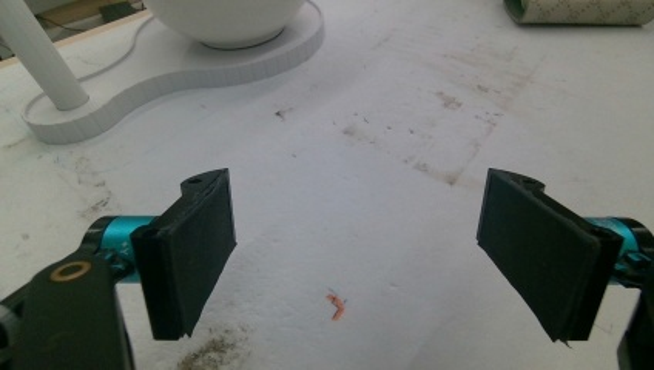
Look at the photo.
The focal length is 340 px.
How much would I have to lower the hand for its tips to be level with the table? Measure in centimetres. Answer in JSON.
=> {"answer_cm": 4.8}
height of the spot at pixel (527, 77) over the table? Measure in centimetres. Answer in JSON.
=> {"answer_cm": 0.0}
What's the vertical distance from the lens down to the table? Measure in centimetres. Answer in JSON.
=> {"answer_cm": 13.6}
